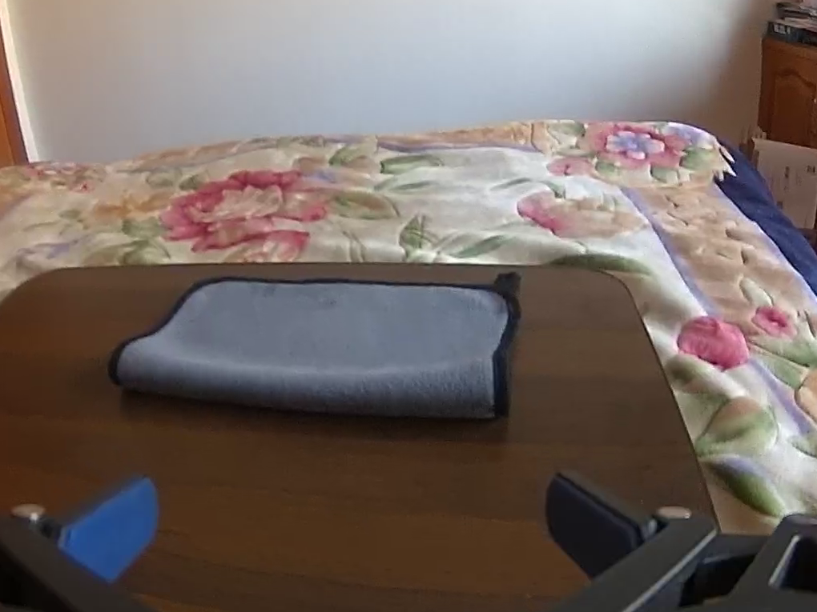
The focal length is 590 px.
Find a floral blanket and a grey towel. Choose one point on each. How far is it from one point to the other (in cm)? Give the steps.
Floral blanket: at (796, 425), depth ≈ 35.5 cm
Grey towel: at (360, 349), depth ≈ 44.4 cm
Offset in the image plane ≈ 33.6 cm
Depth offset = 44.4 - 35.5 = 8.9 cm
Total distance = √(offset in the image plane² + depth offset²) = √(33.6² + 8.9²) = 34.8 cm
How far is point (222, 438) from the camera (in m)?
0.385
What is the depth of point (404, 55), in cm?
157.2
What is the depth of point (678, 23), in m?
1.360
